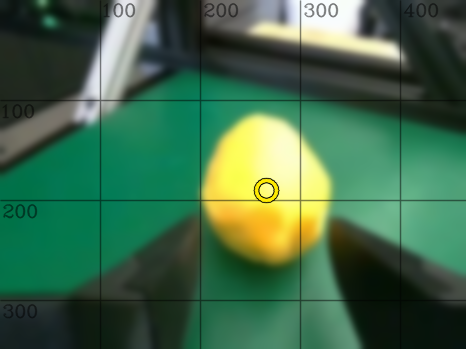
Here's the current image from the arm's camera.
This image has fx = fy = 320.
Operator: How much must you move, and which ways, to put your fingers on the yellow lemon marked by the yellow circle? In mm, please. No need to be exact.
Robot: 1 mm left / 14 mm up / 2 mm forward.
